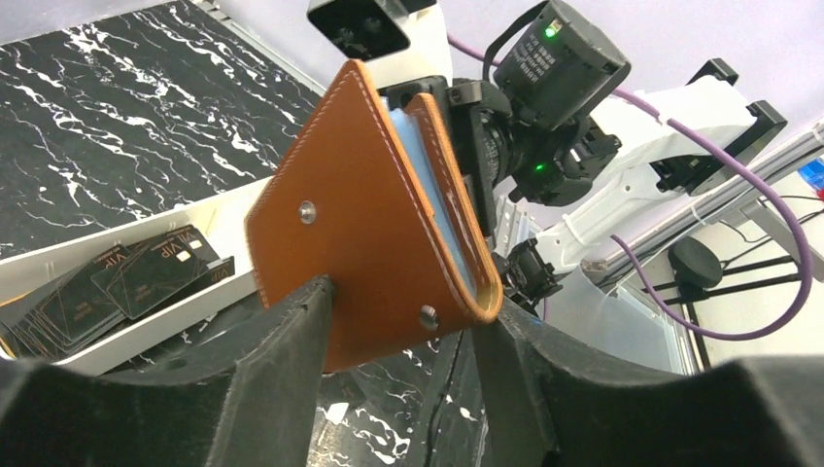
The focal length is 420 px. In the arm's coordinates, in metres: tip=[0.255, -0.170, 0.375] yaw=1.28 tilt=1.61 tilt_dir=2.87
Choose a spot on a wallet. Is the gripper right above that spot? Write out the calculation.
Wallet: pixel (369, 253)
Where the gripper would land: (397, 287)
Error right in the picture: about -0.018 m
Error up in the picture: about -0.004 m
Picture right, in the arm's axes = (cos(yaw), sin(yaw)) = (cos(1.28), sin(1.28)) = (0.287, 0.958)
Picture up, in the arm's axes = (-sin(yaw), cos(yaw)) = (-0.958, 0.287)
Move = error right * picture right + error up * picture up = -0.018 * (0.287, 0.958) + (-0.004) * (-0.958, 0.287) = (-0.001, -0.018) m
New position = tip + move = (0.255, -0.170) + (-0.001, -0.018) = (0.254, -0.188) m
Length of the move = sqrt((-0.001)^2 + (-0.018)^2) = 0.018 m
Lined up (within 0.02 m)? 0.018 < 0.02, so yes
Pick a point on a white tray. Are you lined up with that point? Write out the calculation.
White tray: pixel (228, 204)
Where the gripper would land: (397, 287)
Error right in the picture: about -0.066 m
Error up in the picture: about 0.285 m
Picture right, in the arm's axes = (cos(yaw), sin(yaw)) = (cos(1.28), sin(1.28)) = (0.287, 0.958)
Picture up, in the arm's axes = (-sin(yaw), cos(yaw)) = (-0.958, 0.287)
Move = error right * picture right + error up * picture up = -0.066 * (0.287, 0.958) + 0.285 * (-0.958, 0.287) = (-0.292, 0.019) m
New position = tip + move = (0.255, -0.170) + (-0.292, 0.019) = (-0.037, -0.151) m
Length of the move = sqrt((-0.292)^2 + 0.019^2) = 0.293 m
Lined up (within 0.02 m)? 0.293 >= 0.02, so no
